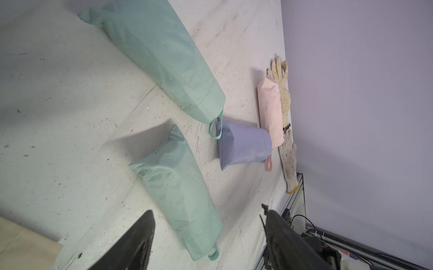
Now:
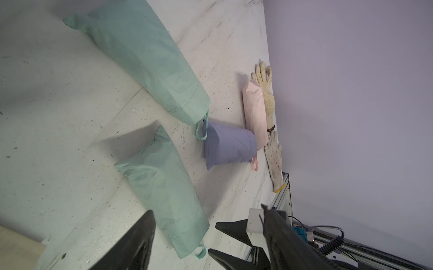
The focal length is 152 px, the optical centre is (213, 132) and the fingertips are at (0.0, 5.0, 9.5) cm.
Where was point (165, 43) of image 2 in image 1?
[180, 37]
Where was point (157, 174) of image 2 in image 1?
[172, 175]
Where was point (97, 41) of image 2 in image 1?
[111, 36]
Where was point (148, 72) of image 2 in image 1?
[163, 68]
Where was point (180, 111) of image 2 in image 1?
[195, 109]
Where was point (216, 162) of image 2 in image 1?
[230, 162]
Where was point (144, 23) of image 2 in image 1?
[159, 16]
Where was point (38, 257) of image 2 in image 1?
[55, 256]
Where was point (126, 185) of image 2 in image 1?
[141, 185]
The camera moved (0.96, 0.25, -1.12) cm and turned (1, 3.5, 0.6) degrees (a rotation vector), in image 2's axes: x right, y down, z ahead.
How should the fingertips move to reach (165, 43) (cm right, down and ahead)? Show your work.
Same point in image 1: (180, 37)
Lens distortion: small
Corrected for the turn = (180, 37) rotated by (-1, -3.5, -0.6) degrees = (170, 40)
Shift in x = 170 - 165 = 5 px, too small to triangulate
Estimated depth: about 18.7 cm
Right of the camera: about -5.9 cm
Down from the camera: about -10.3 cm
From the fingertips = (right, down, depth) - fingertips = (-5.9, -10.3, 18.7) - (0.0, 5.0, 9.5) = (-5.9, -15.3, 9.2) cm
Between the fingers? no
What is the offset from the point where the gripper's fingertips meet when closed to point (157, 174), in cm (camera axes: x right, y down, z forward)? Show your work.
Same point in image 1: (172, 175)
Lens distortion: small
Corrected for the turn = (172, 175) rotated by (-1, -3.5, -0.6) degrees = (162, 179)
Shift in x = 162 - 157 = 5 px, too small to triangulate
Estimated depth: about 18.4 cm
Right of the camera: about -6.7 cm
Down from the camera: about 4.8 cm
From the fingertips = (right, down, depth) - fingertips = (-6.7, 4.8, 18.4) - (0.0, 5.0, 9.5) = (-6.7, -0.2, 8.9) cm
Between the fingers? no
